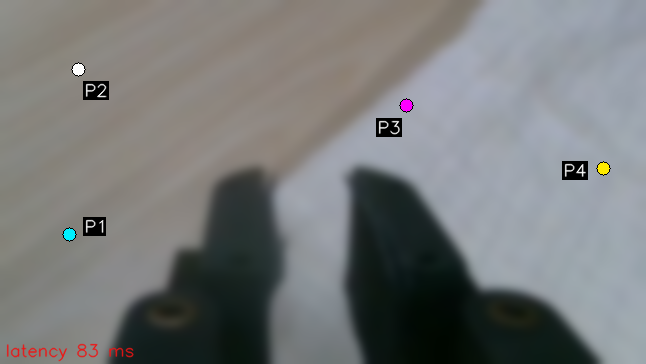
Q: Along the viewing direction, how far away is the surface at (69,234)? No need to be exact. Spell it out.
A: five inches
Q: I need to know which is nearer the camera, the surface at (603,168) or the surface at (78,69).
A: the surface at (78,69)
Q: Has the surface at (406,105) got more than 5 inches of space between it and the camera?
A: yes
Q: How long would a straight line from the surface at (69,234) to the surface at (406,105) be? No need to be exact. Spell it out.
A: four inches
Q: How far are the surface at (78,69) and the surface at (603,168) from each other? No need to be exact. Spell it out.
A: six inches
